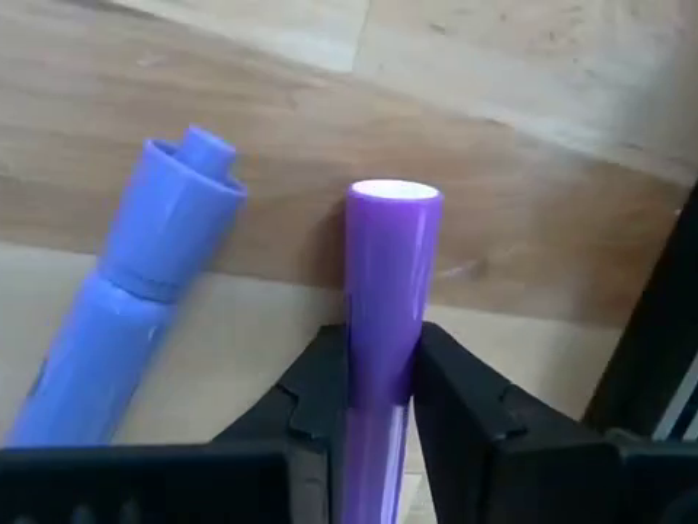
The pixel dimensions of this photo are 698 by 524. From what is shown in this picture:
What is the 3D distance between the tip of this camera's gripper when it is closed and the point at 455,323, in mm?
24

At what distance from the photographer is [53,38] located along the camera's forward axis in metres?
0.076

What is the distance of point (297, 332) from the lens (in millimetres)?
109

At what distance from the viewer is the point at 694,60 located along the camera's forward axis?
0.118 m

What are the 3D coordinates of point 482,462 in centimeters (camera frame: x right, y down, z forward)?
(1.7, 2.6, 6.2)

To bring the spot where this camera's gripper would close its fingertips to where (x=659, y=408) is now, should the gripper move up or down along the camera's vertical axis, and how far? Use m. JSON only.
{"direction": "down", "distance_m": 0.026}

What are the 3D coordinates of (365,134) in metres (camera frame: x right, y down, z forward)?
(0.003, -0.027, 0.100)

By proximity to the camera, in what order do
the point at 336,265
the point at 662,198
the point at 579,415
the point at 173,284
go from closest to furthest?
the point at 173,284
the point at 336,265
the point at 662,198
the point at 579,415

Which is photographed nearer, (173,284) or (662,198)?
(173,284)

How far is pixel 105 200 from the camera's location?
0.286 feet

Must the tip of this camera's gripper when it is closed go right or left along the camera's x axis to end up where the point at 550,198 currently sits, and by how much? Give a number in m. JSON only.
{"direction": "right", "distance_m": 0.042}

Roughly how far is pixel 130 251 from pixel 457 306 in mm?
78

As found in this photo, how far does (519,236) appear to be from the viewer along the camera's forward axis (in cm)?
12.0

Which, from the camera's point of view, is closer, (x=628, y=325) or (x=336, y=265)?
(x=336, y=265)

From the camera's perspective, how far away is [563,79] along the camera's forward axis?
0.110 metres

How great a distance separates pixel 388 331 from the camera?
87 mm

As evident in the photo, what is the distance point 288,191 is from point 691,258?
11.3 centimetres

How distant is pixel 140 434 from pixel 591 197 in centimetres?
12.4

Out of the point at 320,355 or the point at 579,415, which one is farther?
the point at 579,415

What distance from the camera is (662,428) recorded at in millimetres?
144

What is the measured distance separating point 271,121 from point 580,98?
74 millimetres

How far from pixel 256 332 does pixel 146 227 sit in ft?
0.128

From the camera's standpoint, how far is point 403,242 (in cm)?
8.2

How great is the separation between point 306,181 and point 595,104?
7.3cm

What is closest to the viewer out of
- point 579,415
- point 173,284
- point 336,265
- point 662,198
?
point 173,284

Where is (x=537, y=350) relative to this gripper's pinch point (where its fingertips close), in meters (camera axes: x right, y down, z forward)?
(0.046, 0.007, 0.027)

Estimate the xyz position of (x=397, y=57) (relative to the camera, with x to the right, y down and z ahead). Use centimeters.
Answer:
(1.0, -4.2, 9.6)
